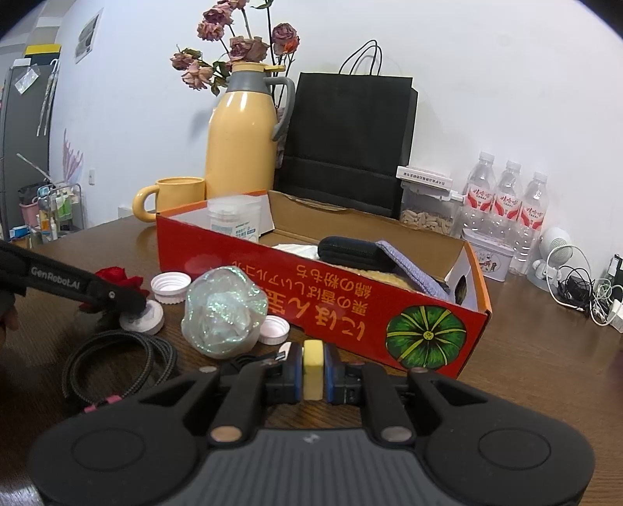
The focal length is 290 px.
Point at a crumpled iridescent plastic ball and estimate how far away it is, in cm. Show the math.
Position in the image: (224, 311)
Edge pixels: (216, 359), (233, 266)
Apparent size = sqrt((233 - 216)**2 + (359 - 266)**2) = 95 px
Real size ~ 6.4 cm
Depth = focal length * real size / apparent size = 290 * 6.4 / 95 = 19.5 cm
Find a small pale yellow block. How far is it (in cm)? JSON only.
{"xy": [313, 369], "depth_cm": 10.9}
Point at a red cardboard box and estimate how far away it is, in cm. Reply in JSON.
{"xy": [311, 280], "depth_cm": 21.7}
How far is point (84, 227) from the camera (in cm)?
138.3
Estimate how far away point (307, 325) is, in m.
0.237
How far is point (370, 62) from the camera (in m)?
0.516
